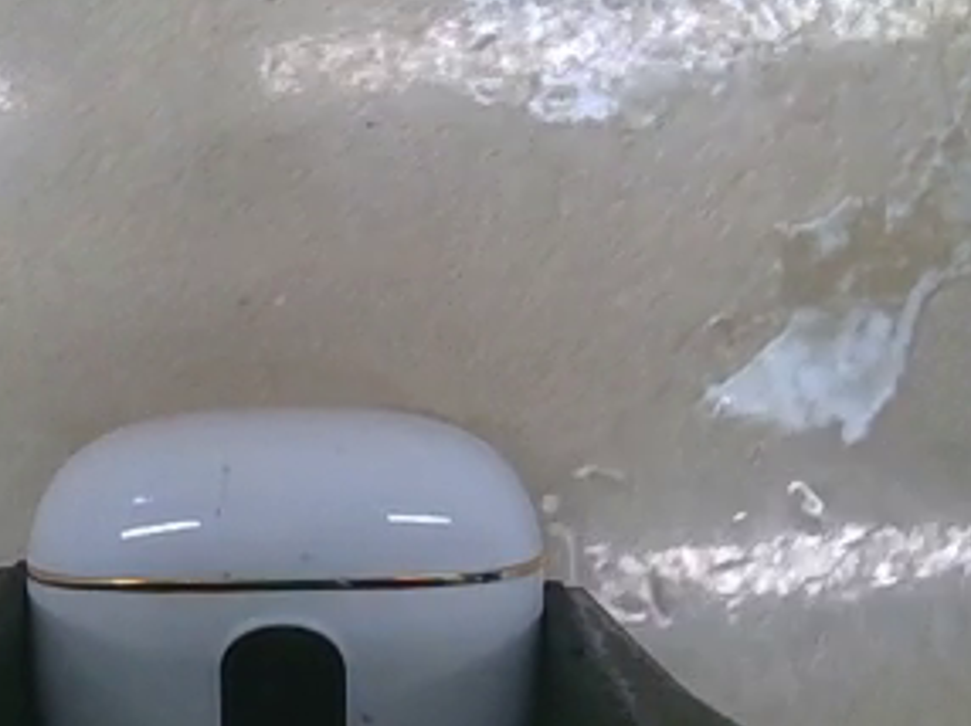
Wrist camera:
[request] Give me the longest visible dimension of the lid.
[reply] Approx. 4.8 cm.
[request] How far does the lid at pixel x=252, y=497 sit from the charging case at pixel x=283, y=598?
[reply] Approx. 1.0 cm.
